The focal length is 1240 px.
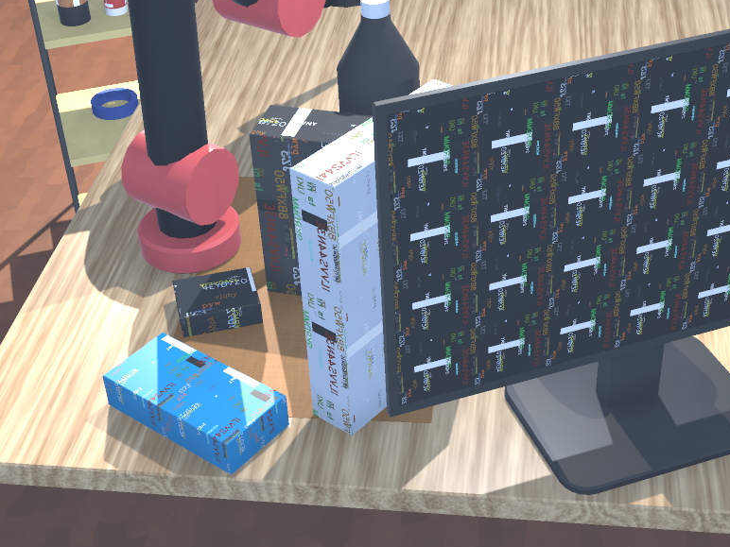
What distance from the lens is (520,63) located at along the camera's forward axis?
1.819m

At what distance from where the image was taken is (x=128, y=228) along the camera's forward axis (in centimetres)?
151.9

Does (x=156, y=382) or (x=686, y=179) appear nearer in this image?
(x=686, y=179)

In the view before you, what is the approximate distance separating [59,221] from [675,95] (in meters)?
2.086

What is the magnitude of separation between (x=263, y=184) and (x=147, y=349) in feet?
0.691

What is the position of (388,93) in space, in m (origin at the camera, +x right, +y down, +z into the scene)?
(0.024, -0.188, 1.295)

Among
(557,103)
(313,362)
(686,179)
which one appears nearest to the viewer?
(557,103)

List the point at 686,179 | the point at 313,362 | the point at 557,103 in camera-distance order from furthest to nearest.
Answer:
1. the point at 313,362
2. the point at 686,179
3. the point at 557,103

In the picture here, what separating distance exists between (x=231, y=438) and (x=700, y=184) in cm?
47.9

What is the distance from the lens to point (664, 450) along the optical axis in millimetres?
1158

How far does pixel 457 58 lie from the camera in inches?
72.56

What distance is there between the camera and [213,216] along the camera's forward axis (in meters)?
1.415

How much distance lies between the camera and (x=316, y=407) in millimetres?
1224

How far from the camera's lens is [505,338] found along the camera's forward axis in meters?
1.095

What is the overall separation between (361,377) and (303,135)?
264 millimetres

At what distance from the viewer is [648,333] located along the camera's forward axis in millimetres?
1152

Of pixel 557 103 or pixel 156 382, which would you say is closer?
pixel 557 103

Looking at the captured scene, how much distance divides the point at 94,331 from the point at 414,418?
0.379 metres

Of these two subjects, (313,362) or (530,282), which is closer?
(530,282)

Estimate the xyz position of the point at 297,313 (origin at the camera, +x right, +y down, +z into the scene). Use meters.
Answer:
(-0.074, 0.044, 1.367)

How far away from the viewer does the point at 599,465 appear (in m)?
1.147

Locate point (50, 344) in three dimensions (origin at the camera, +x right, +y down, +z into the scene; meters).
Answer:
(-0.340, 0.077, 1.343)

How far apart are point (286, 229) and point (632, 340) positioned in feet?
1.302
